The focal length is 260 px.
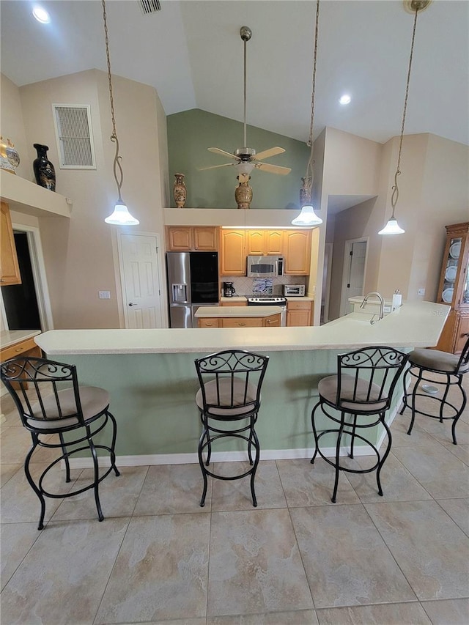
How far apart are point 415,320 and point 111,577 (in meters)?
2.67

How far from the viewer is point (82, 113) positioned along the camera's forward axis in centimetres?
353

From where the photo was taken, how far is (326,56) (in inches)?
114

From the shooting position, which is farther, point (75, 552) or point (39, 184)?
point (39, 184)

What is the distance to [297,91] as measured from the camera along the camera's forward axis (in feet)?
11.7

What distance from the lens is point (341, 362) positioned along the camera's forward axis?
152cm

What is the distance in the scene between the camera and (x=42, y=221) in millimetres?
3678

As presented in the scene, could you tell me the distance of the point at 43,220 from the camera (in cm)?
368

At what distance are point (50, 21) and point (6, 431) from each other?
427 cm

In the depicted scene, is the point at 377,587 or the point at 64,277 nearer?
the point at 377,587

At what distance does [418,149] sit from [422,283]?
2.07m

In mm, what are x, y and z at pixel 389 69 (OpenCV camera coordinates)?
(1783, -2798, 2939)

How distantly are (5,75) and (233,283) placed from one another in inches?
169

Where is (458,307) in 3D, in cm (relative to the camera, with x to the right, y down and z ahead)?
(343, -8, 391)

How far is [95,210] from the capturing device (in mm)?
3725

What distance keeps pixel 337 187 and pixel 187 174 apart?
2697 mm

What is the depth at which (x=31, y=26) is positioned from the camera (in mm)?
2775

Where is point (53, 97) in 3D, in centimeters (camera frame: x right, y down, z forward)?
(-245, -290, 345)

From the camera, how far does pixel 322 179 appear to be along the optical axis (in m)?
4.33

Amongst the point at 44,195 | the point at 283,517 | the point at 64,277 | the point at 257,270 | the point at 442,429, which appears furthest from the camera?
the point at 257,270

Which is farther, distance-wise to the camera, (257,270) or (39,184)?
(257,270)

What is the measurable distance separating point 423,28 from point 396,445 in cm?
387

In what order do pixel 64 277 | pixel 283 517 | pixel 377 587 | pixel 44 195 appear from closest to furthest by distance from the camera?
pixel 377 587
pixel 283 517
pixel 44 195
pixel 64 277
